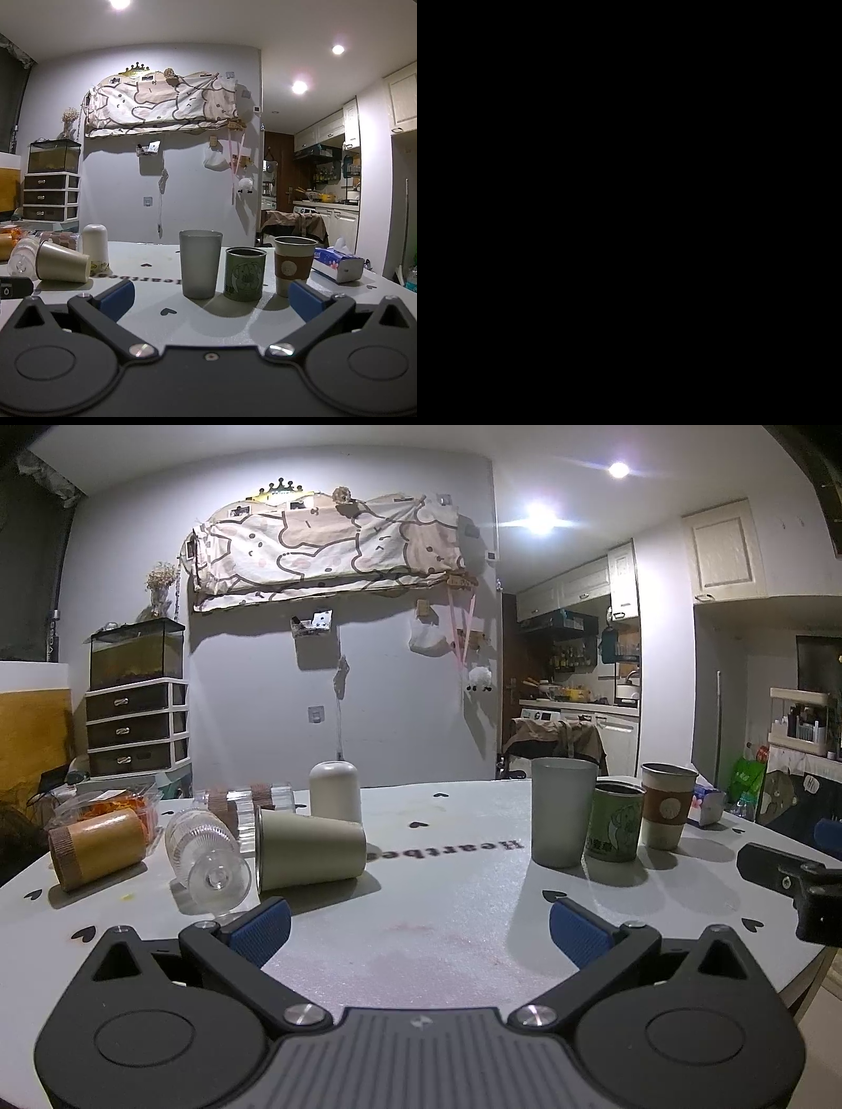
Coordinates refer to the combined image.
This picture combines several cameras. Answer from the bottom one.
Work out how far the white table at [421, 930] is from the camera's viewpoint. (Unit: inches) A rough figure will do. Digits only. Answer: 12
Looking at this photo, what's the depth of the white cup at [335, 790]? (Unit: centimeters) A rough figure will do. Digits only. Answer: 44
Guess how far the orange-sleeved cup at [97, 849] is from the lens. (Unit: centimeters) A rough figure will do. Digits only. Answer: 33
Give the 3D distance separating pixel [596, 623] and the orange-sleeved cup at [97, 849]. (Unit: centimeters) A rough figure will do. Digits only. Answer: 338
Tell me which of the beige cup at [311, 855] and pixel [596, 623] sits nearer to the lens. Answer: beige cup at [311, 855]
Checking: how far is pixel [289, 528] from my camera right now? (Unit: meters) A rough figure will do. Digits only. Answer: 1.04
